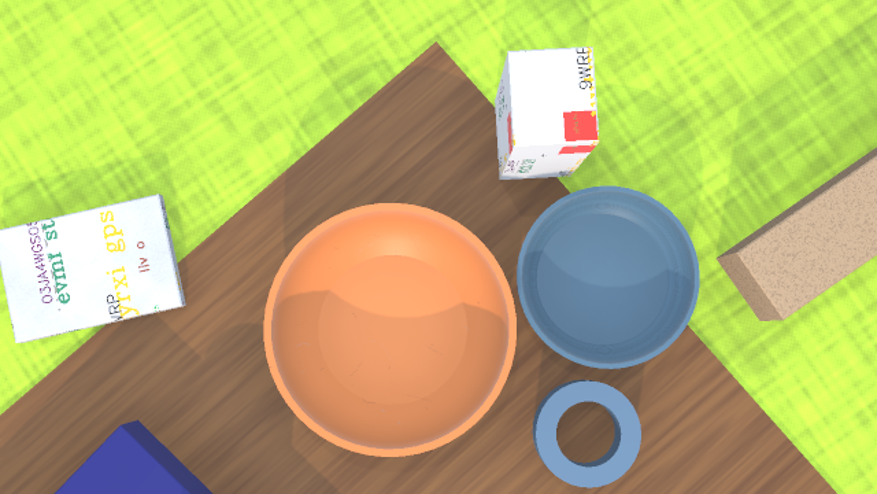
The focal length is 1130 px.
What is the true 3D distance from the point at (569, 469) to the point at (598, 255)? 108 millimetres.
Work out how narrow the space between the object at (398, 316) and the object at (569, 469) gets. 25 millimetres.
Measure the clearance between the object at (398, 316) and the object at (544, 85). 34 millimetres.
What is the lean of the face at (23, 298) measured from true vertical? 90°.
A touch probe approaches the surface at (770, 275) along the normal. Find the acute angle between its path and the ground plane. 90°.
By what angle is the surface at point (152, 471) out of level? 1°.
